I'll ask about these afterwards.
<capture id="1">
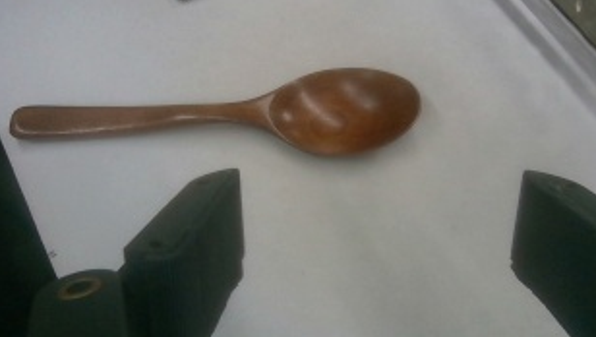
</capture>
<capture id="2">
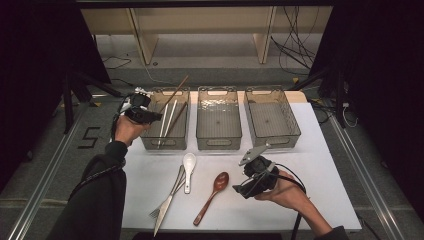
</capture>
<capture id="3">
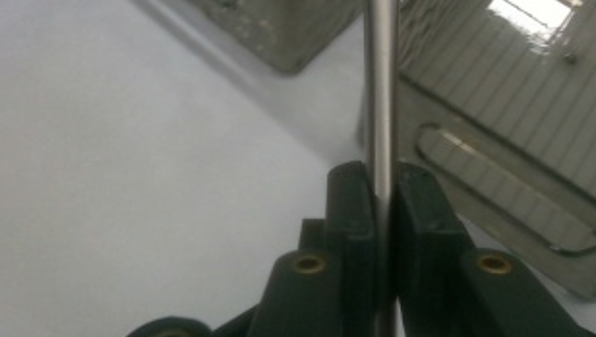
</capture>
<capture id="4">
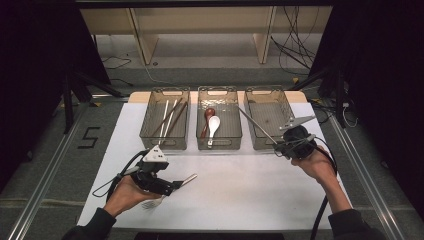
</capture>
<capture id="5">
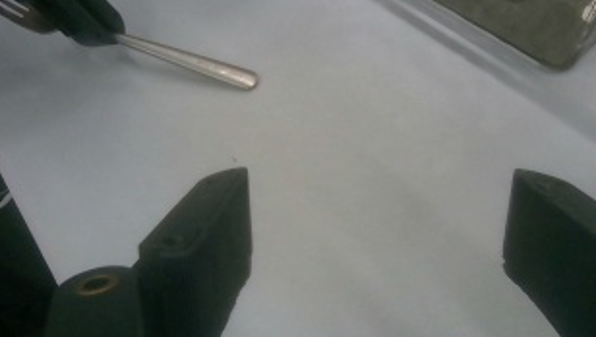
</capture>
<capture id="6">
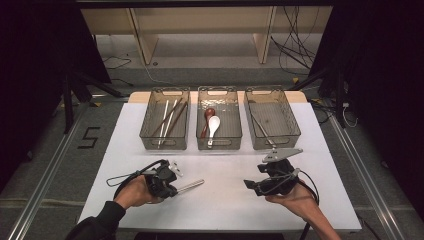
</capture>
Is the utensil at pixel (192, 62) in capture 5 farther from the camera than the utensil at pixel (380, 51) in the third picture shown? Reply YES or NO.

YES.

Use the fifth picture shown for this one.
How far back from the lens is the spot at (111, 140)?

260 millimeters.

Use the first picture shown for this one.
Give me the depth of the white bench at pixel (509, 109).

190 millimeters.

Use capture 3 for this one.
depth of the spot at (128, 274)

210 millimeters.

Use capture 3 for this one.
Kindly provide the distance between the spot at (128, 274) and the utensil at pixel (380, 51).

176 millimeters.

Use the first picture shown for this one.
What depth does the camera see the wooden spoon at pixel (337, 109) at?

177 millimeters.

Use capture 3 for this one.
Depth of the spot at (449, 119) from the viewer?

153 millimeters.

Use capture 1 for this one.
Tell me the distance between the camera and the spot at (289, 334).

173 millimeters.

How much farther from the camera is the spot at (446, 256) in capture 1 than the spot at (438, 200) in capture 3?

93 millimeters.

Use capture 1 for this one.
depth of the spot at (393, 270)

176 millimeters.

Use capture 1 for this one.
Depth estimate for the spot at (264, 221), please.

186 millimeters.

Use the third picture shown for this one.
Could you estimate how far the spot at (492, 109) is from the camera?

234 millimeters.

